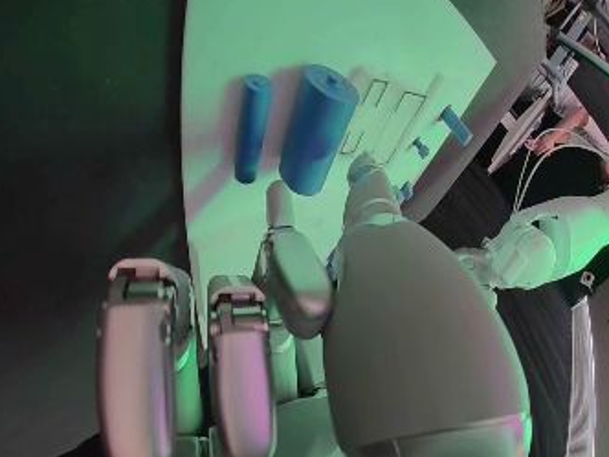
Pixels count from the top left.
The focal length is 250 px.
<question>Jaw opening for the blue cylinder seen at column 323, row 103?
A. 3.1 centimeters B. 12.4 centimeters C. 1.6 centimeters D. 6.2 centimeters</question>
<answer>A. 3.1 centimeters</answer>
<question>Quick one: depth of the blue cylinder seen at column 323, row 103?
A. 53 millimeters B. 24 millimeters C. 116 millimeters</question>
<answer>C. 116 millimeters</answer>
